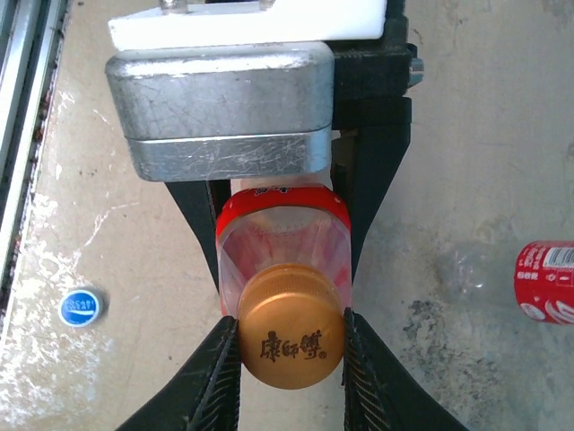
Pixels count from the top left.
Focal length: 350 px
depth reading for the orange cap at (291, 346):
9 cm
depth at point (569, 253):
27 cm
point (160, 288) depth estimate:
31 cm
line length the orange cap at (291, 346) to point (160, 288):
25 cm
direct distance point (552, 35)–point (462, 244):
37 cm
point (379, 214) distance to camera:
39 cm
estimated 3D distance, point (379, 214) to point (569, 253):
17 cm
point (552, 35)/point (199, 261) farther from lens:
point (552, 35)
